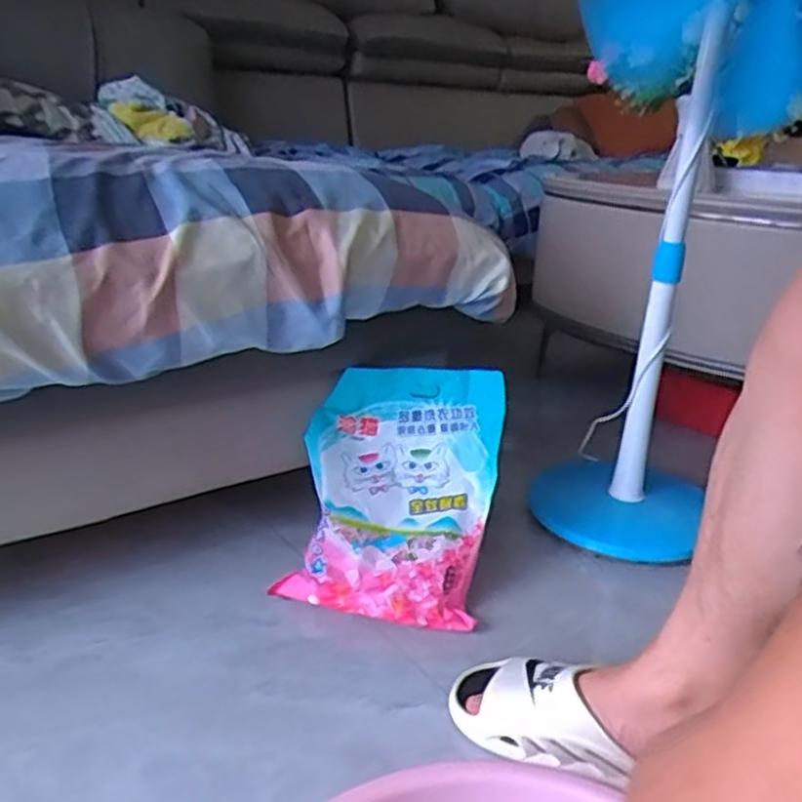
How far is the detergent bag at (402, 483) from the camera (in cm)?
93.5
